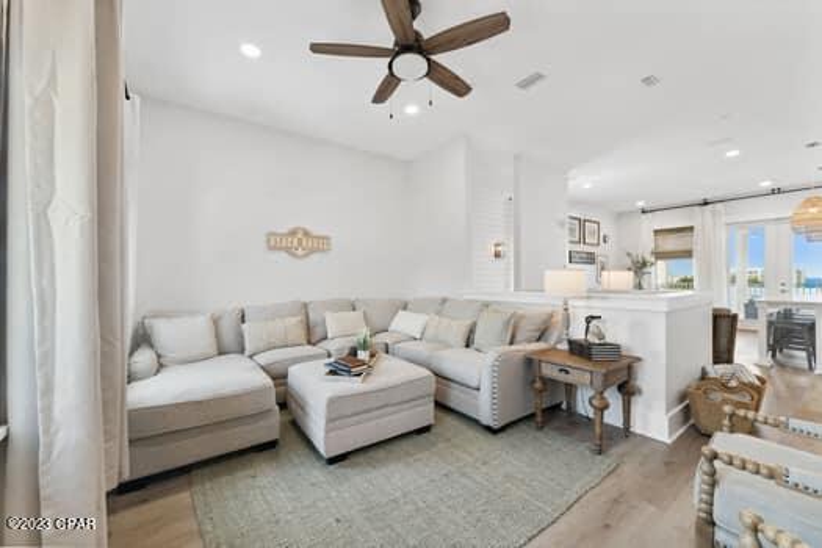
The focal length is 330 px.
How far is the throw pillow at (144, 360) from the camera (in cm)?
234.4
